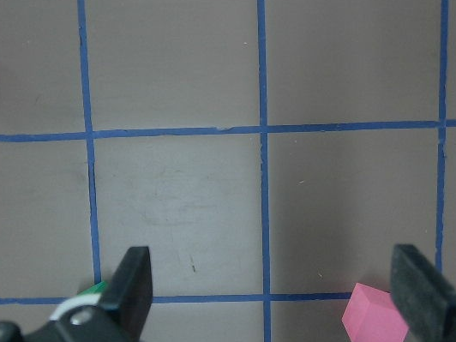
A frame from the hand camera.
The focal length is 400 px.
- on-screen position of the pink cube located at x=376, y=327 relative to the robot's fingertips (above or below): Below.
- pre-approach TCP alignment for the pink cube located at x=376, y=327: Right 5.9 inches; down 9.5 inches.
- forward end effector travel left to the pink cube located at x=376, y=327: 11.9 inches.
